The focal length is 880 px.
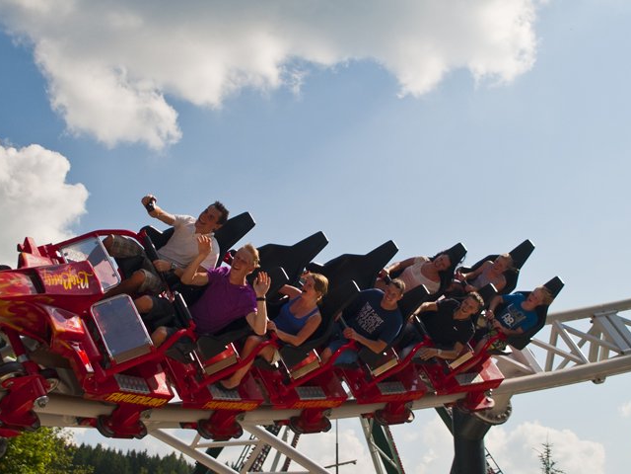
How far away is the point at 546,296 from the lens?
8296 mm

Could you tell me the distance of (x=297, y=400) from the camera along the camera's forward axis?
21.5 feet

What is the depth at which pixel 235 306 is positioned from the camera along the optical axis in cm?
560

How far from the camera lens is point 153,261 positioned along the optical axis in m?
5.58

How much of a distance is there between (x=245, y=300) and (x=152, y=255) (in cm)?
67

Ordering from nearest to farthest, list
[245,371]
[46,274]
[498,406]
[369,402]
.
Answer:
[46,274] → [245,371] → [369,402] → [498,406]

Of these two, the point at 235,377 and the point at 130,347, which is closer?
the point at 130,347

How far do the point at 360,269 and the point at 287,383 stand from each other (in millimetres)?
1346

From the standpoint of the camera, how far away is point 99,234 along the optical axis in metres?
5.39

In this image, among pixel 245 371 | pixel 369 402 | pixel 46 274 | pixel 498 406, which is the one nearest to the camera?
pixel 46 274

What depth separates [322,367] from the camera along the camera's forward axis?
6497 millimetres

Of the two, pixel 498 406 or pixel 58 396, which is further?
pixel 498 406

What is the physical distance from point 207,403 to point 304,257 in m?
1.31

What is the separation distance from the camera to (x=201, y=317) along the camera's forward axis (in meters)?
5.59

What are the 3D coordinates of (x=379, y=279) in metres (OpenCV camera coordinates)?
(0.55, 0.37, 7.62)

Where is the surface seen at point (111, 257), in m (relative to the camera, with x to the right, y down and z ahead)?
(-1.25, 0.12, 5.35)

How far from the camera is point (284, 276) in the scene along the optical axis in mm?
6164

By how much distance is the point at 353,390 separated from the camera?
709cm

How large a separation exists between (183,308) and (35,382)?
1026mm

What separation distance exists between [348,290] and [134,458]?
56196mm

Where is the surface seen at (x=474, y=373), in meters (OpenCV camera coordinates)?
(1.49, 1.28, 8.30)

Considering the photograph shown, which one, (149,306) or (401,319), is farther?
(401,319)

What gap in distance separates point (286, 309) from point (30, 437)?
12010 mm
